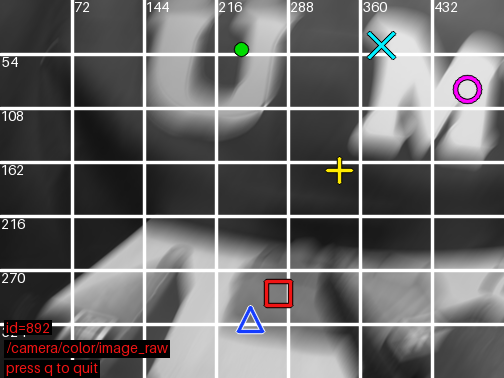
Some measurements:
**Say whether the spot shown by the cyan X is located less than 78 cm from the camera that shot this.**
yep

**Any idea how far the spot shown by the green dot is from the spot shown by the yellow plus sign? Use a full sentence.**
The distance of the spot shown by the green dot from the spot shown by the yellow plus sign is about 34.9 cm.

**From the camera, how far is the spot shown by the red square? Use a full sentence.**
In this image, the depth of the spot shown by the red square is roughly 56.0 cm.

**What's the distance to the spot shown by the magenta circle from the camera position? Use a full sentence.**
Measured from the camera, the spot shown by the magenta circle is 45.8 cm away.

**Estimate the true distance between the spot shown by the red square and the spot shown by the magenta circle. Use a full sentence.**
The spot shown by the magenta circle lies at a distance from the spot shown by the red square of about 62.9 cm.

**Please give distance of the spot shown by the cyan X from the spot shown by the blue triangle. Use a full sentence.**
The distance of the spot shown by the cyan X from the spot shown by the blue triangle is about 64.2 cm.

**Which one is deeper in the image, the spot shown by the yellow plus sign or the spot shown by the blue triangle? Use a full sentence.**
From the camera's viewpoint, the farther of the spot shown by the blue triangle and the spot shown by the yellow plus sign is the spot shown by the yellow plus sign.

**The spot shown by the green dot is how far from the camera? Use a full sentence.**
The spot shown by the green dot sits 52.2 cm from the camera.

